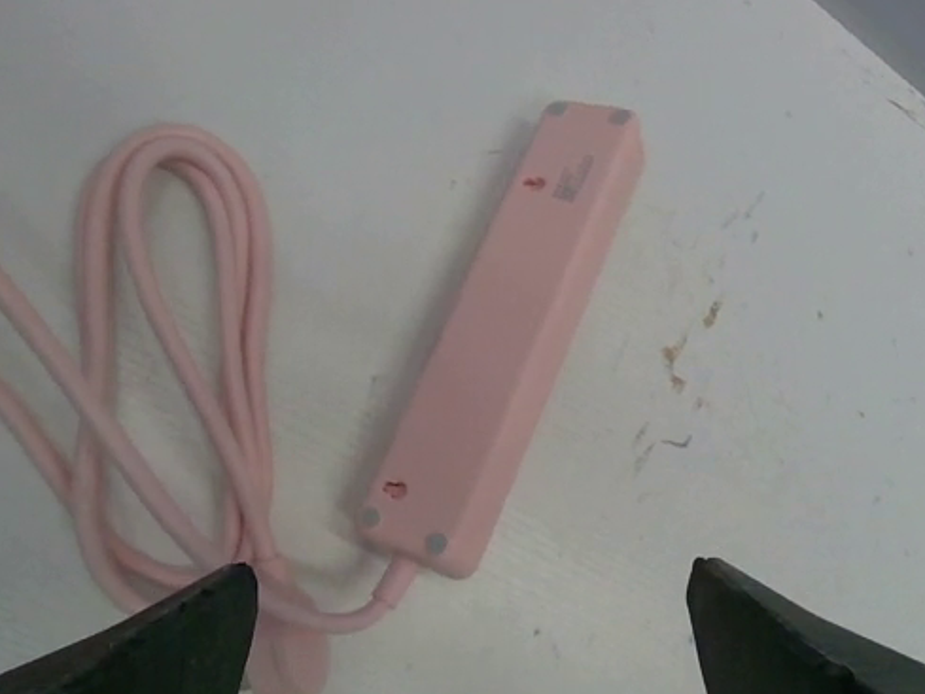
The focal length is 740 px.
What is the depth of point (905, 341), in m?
0.406
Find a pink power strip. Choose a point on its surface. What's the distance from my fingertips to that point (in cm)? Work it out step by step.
Where the fingertips would meet: pixel (474, 570), depth ≈ 14.8 cm
Pink power strip: pixel (451, 469), depth ≈ 27.0 cm
Ahead = object depth - fingertip depth = 27.0 - 14.8 = 12.2 cm
Right of the fingertips ≈ -1.5 cm
Down from the fingertips ≈ -1.7 cm
Straight-line distance = sqrt(ahead^2 + right^2 + down^2) = sqrt(12.2^2 + (-1.5)^2 + (-1.7)^2) = 12.4 cm
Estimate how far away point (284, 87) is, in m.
0.292
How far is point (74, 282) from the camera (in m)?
0.259
